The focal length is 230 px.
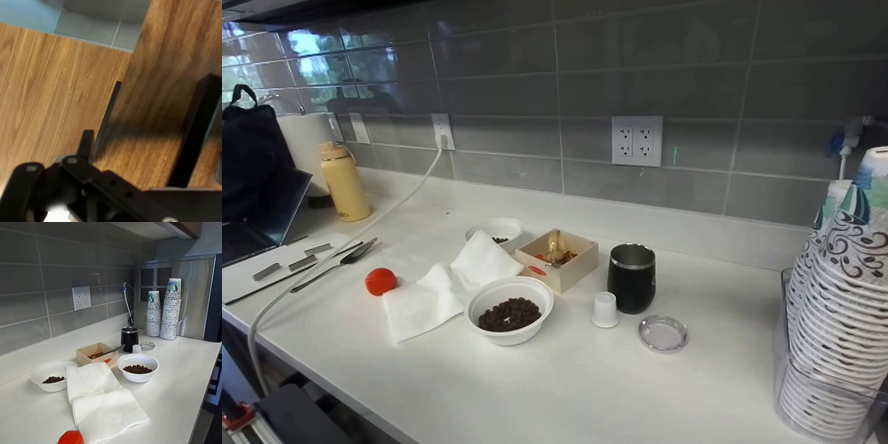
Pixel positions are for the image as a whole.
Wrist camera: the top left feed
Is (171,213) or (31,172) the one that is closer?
(171,213)

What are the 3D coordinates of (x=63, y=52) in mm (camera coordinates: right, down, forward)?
(-89, -109, 422)

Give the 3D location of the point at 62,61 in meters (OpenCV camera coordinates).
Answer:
(-0.089, -0.092, 0.420)

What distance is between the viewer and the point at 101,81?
37.8 cm

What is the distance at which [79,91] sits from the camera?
39.6 cm

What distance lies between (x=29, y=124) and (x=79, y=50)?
0.568 feet

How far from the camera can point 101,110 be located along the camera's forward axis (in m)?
0.372

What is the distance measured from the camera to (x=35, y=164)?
0.350 feet

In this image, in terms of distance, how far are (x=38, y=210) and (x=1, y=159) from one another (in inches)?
16.86

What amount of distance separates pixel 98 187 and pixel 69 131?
31.6 cm

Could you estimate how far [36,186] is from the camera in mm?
95

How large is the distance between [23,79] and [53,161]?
7.13 inches

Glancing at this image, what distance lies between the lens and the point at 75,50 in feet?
1.347

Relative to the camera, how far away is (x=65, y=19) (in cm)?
89.1

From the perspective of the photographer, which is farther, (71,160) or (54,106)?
(54,106)

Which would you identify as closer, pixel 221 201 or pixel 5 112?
pixel 221 201

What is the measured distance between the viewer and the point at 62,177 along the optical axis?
0.355ft
